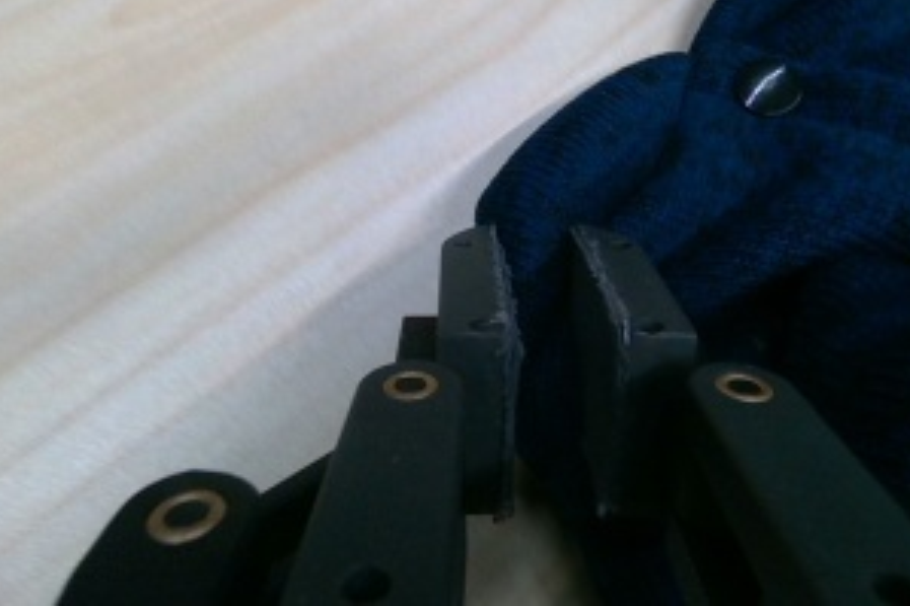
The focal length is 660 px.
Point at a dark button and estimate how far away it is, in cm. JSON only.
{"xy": [765, 83], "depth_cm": 11.5}
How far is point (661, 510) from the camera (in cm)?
7.8
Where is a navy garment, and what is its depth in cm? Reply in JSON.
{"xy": [878, 232], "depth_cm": 9.1}
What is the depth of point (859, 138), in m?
0.10
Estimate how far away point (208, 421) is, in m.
0.11
